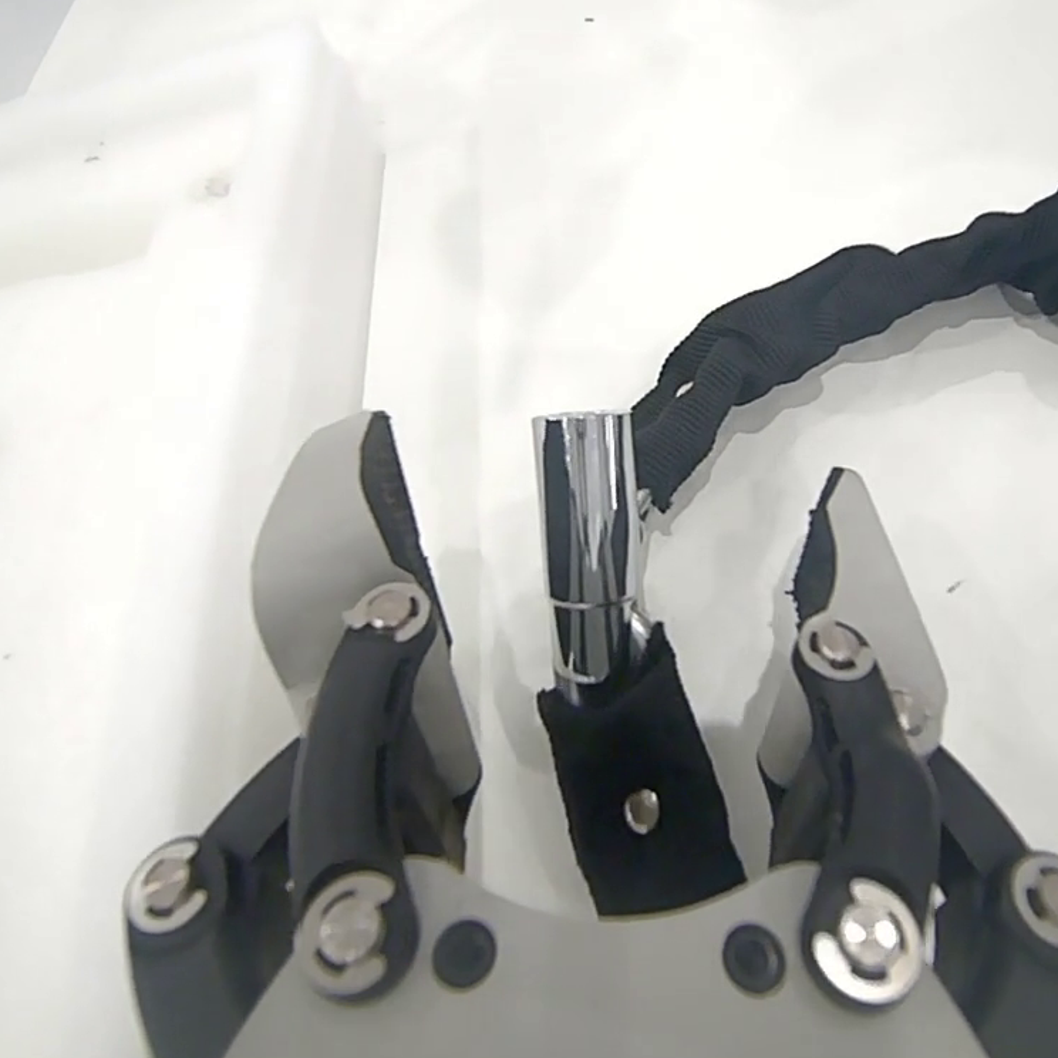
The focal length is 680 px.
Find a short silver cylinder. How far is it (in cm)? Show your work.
Position in the image: (586, 482)
Edge pixels: (582, 414), (604, 685)
Size in the image = √((604 − 582)² + (685 − 414)²) = 272 px
Actual size ≈ 4.6 cm
Depth = focal length × actual size / size in the image = 680 × 4.6 / 272 = 11.5 cm
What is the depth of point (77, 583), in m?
0.132
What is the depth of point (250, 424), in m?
0.141
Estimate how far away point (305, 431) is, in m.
0.156
